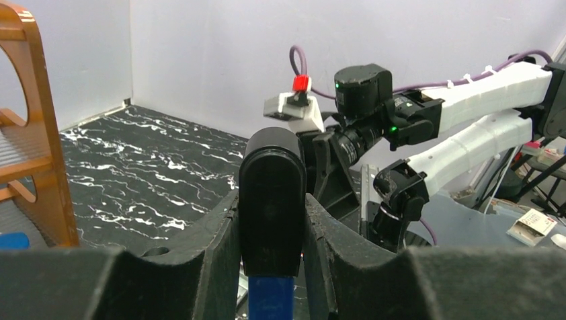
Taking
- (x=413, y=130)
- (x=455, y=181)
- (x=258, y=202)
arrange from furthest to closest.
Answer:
(x=455, y=181) > (x=413, y=130) > (x=258, y=202)

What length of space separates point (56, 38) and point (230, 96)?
40.9 centimetres

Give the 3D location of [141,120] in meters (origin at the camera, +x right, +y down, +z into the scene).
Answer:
(-0.394, -0.111, 0.799)

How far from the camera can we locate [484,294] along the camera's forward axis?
0.100ft

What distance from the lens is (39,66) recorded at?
0.26 meters

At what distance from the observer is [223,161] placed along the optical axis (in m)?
0.70

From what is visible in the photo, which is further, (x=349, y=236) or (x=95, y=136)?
(x=95, y=136)

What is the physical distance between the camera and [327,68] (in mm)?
731

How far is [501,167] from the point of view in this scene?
0.71 m

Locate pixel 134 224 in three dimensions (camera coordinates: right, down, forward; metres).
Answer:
(-0.243, 0.105, 0.466)

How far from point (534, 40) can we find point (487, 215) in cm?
41.0

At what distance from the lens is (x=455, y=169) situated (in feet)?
1.60

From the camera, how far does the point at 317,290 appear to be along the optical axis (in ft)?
0.30

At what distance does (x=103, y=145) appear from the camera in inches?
25.57

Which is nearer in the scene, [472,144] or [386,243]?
[472,144]

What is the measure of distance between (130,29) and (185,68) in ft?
0.64

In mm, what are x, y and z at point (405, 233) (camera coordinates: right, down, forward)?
(233, 141, 557)

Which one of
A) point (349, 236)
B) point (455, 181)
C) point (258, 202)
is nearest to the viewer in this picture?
point (349, 236)

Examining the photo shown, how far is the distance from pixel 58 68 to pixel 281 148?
0.76 meters

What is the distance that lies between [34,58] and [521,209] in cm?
104.4

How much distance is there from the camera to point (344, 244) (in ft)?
0.27

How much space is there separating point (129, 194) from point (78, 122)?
0.34 metres

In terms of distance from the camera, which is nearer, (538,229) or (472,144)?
(472,144)
